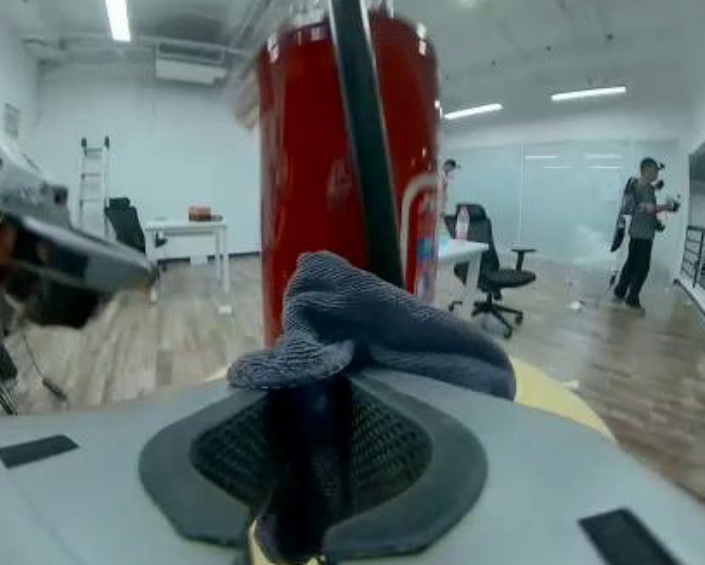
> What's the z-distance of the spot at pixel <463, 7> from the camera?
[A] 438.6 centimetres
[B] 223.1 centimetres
B
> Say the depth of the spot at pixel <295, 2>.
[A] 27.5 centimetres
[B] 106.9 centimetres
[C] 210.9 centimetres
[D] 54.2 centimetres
C
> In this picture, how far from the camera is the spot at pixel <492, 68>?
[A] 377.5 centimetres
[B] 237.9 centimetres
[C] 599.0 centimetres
A
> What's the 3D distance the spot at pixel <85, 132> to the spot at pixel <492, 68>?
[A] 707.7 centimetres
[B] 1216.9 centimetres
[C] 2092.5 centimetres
A
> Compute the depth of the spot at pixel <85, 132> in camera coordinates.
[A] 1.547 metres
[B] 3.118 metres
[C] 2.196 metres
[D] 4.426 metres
C
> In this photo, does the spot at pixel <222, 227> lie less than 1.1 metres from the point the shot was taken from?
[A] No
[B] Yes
A
